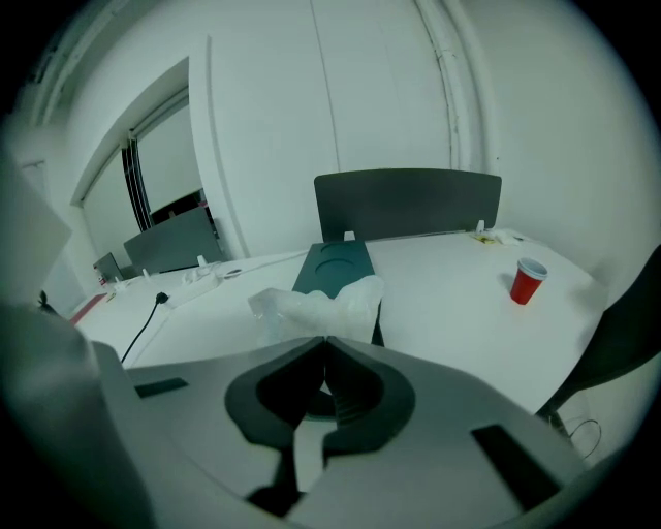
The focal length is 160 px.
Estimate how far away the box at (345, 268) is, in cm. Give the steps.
Actual span ~ 14.9 cm
Edges: (299, 272), (371, 267)
Span in pixels = sqrt((371 - 299)**2 + (272 - 267)**2) = 72 px
Depth = focal length * actual span / span in pixels = 160 * 14.9 / 72 = 33.1 cm
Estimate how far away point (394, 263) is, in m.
0.435
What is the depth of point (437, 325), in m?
0.238
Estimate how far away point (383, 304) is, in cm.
30.9
